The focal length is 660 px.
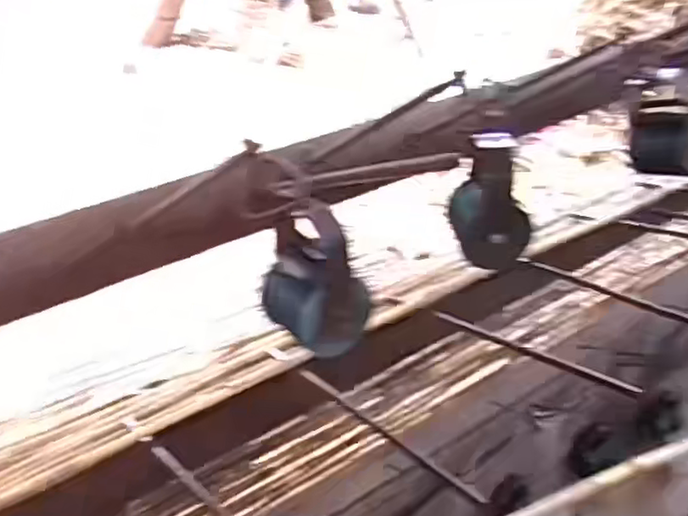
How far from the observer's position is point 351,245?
1078 mm

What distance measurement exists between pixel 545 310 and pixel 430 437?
0.485m

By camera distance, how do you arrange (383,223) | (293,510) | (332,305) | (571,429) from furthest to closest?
(383,223) > (571,429) > (293,510) > (332,305)

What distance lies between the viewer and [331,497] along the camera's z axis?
25.56 inches

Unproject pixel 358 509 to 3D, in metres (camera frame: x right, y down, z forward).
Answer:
(0.014, 0.252, 0.650)

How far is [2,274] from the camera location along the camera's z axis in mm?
526

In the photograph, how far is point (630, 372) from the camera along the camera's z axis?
0.843 meters

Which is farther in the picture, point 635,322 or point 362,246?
point 362,246

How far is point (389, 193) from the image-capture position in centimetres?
105.2

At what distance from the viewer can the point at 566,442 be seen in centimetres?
83.9

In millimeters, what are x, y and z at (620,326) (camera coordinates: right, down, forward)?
(382, 95, 921)

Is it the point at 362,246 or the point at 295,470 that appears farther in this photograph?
the point at 362,246

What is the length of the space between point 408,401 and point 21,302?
0.567 m

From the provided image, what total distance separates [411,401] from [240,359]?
1.115 feet

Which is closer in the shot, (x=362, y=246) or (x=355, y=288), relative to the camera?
(x=355, y=288)

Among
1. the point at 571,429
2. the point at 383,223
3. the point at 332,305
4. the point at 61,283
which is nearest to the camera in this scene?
the point at 332,305

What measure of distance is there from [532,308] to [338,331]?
84.9cm

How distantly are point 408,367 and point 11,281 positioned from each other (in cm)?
58.9

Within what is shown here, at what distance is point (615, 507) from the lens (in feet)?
3.147

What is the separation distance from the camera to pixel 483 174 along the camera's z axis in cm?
39.9

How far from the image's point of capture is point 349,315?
34.0 cm

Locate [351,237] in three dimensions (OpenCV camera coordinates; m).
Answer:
(0.012, -0.033, 1.075)

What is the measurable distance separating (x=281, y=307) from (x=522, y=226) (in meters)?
0.156
